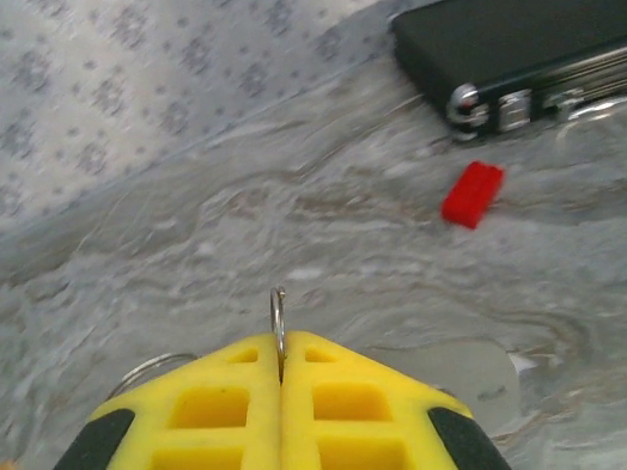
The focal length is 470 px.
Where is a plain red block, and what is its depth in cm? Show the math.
Location: (473, 195)
Edge pixels: (456, 182), (490, 205)
Apparent span = sqrt((490 - 456)^2 + (205 - 182)^2) = 41 px
Real span ≈ 3.5 cm
Distance from the camera = focal length * real span / apparent span = 470 * 3.5 / 41 = 40.1 cm
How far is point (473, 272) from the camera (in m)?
0.386
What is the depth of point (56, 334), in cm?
45.5
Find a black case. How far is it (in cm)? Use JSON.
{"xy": [529, 28], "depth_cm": 48.9}
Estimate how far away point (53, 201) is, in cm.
60.5
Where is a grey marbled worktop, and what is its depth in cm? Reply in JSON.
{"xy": [182, 243], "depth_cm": 49.8}
